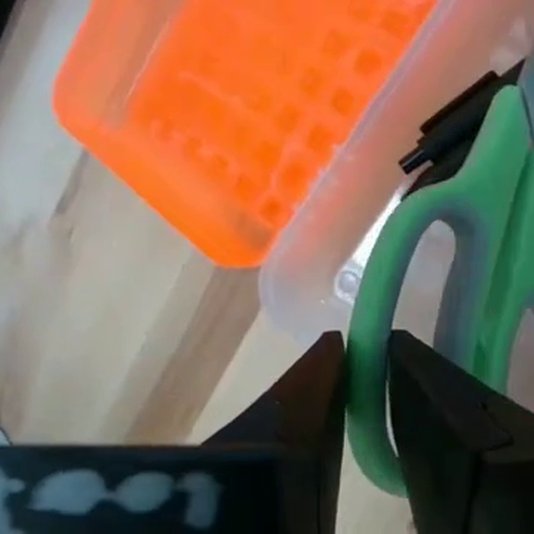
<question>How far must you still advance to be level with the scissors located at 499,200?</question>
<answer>15 mm forward.</answer>
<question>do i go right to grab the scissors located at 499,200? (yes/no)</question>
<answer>yes</answer>
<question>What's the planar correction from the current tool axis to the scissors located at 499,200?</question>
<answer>30 mm right, 33 mm up.</answer>
